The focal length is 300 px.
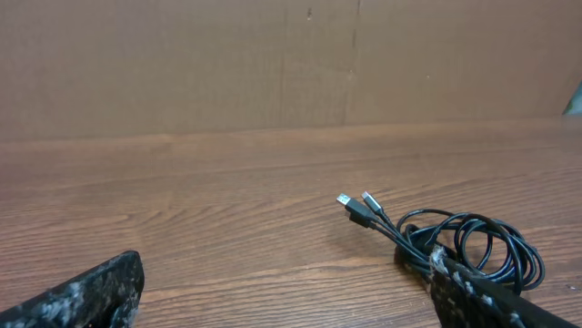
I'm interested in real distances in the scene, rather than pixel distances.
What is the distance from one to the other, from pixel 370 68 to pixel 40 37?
1.924 feet

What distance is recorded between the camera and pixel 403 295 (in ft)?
0.942

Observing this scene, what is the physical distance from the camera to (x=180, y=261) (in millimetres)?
309

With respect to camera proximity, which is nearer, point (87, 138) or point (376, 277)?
point (376, 277)

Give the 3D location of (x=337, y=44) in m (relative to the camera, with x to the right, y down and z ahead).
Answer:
(0.090, -0.237, 0.583)

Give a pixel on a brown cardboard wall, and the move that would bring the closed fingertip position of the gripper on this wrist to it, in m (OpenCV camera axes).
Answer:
(291,63), offset (0.000, -0.232, 0.484)

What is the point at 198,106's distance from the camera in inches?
22.56

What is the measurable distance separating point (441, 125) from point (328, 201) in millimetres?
444

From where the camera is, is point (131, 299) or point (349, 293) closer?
point (131, 299)

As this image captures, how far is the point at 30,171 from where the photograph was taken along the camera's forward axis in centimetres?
44.2

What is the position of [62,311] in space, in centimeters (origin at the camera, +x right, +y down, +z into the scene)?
(-4.9, 3.1, 6.3)

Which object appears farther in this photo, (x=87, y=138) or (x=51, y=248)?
(x=87, y=138)

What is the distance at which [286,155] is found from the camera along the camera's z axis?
20.75 inches

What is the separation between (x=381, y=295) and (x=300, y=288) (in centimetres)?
7.9

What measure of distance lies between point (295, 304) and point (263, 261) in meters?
0.060

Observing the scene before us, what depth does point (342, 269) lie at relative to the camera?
31.1 cm

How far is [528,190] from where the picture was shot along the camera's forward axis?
0.464m

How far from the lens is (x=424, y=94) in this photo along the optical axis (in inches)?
27.05
